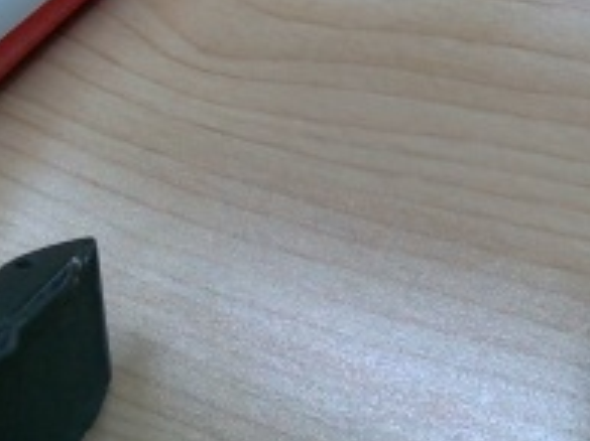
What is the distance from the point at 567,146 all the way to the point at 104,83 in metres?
0.089

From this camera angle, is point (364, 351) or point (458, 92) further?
point (458, 92)

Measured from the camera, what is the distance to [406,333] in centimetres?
10.3

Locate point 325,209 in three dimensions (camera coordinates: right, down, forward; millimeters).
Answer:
(6, -2, 115)

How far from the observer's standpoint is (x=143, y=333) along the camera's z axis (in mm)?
106

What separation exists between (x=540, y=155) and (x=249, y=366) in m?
0.064

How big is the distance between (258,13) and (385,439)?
8.9cm

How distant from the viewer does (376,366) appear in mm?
101

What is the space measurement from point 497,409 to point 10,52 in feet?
0.343

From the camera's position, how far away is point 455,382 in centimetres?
9.9

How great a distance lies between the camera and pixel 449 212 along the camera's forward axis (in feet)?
0.371

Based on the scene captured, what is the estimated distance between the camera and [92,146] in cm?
12.4

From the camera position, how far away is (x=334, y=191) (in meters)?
0.116

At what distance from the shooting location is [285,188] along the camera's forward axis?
0.385ft

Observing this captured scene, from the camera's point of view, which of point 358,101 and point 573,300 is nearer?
point 573,300

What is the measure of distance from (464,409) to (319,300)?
0.028 meters

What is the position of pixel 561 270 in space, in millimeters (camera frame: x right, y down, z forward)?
(44, 8, 107)

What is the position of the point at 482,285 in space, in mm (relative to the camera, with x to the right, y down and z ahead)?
(31, 11, 106)

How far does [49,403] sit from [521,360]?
2.68 inches

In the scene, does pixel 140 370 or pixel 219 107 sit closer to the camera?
pixel 140 370

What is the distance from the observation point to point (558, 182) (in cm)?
11.5
